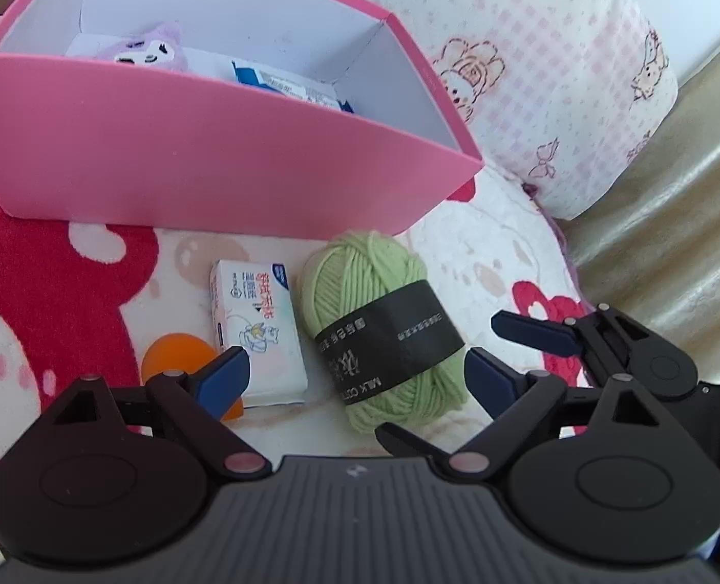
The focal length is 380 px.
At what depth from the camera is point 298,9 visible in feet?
0.88

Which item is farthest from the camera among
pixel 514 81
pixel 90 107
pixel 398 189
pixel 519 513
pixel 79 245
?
pixel 514 81

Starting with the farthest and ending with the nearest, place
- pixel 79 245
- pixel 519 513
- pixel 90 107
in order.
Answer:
pixel 79 245 → pixel 90 107 → pixel 519 513

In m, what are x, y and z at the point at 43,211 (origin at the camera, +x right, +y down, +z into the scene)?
(-0.171, -0.039, 0.151)

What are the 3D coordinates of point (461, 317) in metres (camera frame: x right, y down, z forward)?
(0.086, 0.022, 0.318)

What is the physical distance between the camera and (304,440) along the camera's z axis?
0.20 meters

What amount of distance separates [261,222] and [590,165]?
1.864 ft

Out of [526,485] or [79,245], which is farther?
[79,245]

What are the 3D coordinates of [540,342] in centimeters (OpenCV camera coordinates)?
(10.3, 3.1, 20.1)

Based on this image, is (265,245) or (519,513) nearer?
(519,513)

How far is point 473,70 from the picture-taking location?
376 mm

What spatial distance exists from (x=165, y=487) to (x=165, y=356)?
116 mm

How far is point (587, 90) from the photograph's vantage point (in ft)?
1.37

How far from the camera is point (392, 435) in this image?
0.533 feet

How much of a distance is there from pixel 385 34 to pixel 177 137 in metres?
0.26

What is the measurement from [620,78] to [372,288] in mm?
534

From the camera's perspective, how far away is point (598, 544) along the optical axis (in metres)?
0.04

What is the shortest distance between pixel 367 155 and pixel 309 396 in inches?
5.45

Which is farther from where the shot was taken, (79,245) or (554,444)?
(79,245)

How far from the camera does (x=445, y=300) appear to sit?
1.037ft

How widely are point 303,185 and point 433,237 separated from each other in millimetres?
172

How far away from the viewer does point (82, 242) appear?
17.0cm

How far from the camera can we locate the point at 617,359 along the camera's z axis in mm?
162
